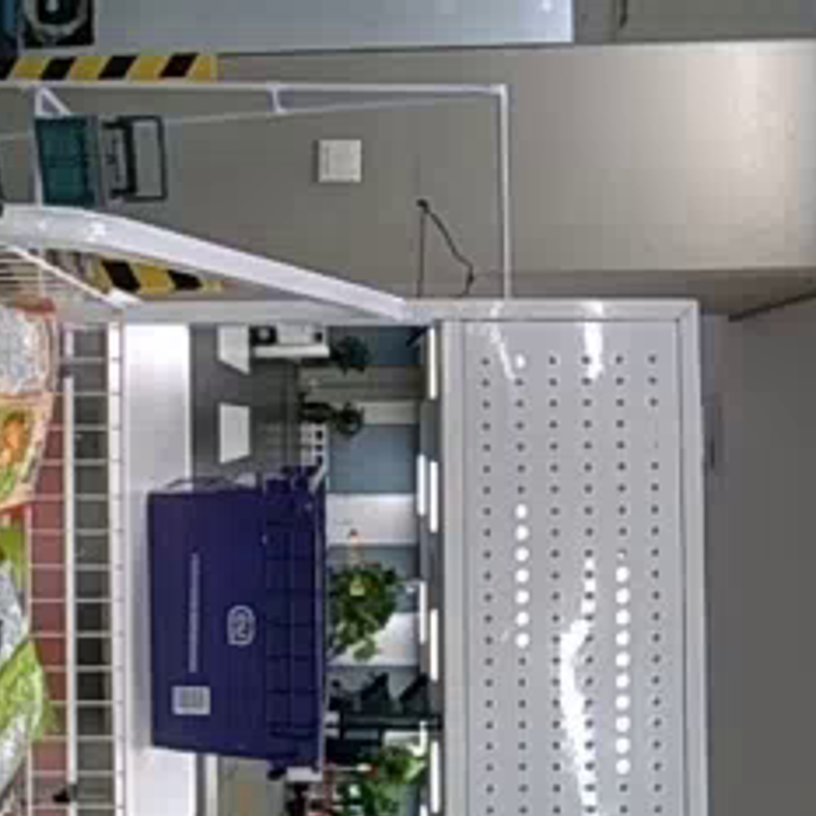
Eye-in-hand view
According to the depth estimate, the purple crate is 143 cm from the camera.
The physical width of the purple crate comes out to 33 cm.
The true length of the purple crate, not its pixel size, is 51 cm.
